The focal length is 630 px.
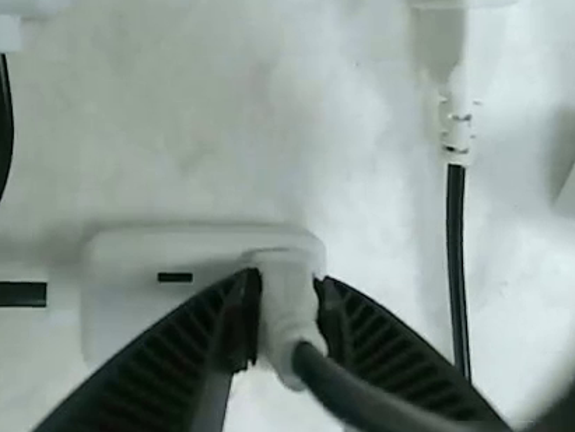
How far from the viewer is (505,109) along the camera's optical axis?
0.149 m

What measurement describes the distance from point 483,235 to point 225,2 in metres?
0.081

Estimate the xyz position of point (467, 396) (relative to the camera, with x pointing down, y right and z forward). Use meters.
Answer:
(0.027, 0.027, 0.096)

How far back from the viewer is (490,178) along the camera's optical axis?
0.152m

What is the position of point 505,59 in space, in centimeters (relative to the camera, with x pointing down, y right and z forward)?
(-3.7, 5.1, 14.7)

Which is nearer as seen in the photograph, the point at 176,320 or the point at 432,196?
the point at 176,320

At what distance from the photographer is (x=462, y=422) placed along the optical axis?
90mm

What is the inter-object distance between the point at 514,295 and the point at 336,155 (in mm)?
57

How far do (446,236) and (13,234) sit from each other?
9.9 cm

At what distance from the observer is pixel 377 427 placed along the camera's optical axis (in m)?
0.085

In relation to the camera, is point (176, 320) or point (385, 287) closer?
point (176, 320)

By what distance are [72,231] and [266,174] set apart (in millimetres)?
45

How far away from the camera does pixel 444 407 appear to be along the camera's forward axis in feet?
0.305

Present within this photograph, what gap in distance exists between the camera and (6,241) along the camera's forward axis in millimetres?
139

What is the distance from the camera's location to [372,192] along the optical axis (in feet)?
0.487

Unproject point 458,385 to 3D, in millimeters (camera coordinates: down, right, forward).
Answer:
(26, 26, 98)

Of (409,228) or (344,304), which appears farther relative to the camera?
(409,228)

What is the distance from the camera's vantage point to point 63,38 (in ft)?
0.437

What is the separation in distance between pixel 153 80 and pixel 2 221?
4.4 cm

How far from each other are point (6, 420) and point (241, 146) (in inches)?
3.18

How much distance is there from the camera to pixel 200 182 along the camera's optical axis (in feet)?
0.468
